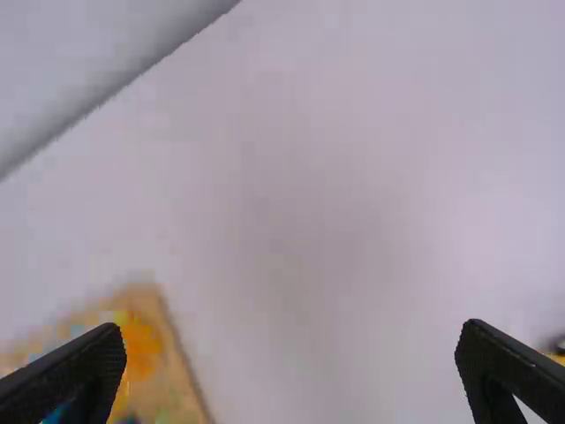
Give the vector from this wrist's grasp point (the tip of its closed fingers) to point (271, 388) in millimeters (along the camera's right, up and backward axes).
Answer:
(-18, -128, -228)

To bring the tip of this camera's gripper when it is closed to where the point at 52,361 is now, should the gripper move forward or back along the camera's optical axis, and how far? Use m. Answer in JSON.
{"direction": "back", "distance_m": 0.025}

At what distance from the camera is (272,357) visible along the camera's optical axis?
323 millimetres

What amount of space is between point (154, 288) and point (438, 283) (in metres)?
0.275

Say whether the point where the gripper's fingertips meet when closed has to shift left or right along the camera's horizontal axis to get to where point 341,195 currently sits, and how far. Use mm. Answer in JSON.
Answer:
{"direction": "right", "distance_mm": 44}

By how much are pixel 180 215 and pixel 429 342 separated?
10.19 inches

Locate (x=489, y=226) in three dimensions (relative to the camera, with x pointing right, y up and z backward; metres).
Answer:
(0.158, -0.009, -0.271)

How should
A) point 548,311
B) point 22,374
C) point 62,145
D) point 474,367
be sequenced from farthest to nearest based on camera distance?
1. point 62,145
2. point 548,311
3. point 474,367
4. point 22,374

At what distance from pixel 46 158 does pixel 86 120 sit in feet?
0.235

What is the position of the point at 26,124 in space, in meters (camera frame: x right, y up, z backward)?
(-0.296, 0.102, -0.382)

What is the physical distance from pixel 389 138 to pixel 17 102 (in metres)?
0.373

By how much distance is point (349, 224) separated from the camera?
0.302 m

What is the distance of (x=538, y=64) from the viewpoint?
261mm

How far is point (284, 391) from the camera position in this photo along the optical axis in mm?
320

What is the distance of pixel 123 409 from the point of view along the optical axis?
36.8 cm

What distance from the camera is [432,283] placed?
283mm

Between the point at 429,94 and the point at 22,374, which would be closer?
the point at 22,374

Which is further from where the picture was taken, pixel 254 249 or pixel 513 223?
pixel 254 249

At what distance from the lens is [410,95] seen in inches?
11.32

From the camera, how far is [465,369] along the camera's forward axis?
0.298 ft

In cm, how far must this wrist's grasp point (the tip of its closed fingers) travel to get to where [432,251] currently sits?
22.1

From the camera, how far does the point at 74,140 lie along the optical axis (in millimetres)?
390

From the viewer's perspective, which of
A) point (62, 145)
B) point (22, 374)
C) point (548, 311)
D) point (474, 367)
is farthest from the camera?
point (62, 145)

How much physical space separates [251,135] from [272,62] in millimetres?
71

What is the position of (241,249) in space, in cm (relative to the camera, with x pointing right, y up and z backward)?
(-4.7, -3.3, -33.1)

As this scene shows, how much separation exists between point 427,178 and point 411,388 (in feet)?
0.577

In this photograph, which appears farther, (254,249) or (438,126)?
(254,249)
